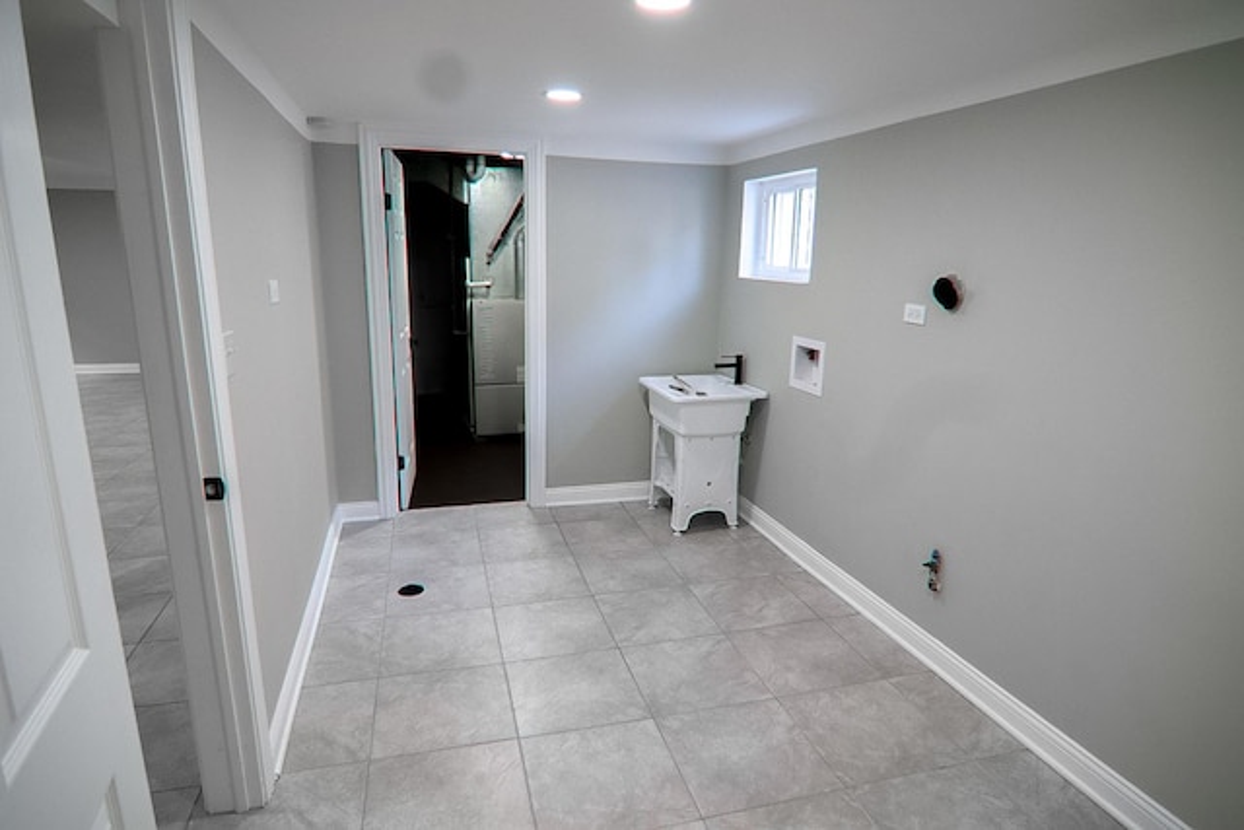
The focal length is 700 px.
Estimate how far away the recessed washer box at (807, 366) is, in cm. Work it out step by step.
Edge pixels: (809, 338), (805, 392)
Real size: about 26.6 cm
Size in pixels = sqrt((809 - 805)^2 + (392 - 338)^2) = 54 px
Depth = focal length * real size / size in pixels = 700 * 26.6 / 54 = 344.8 cm
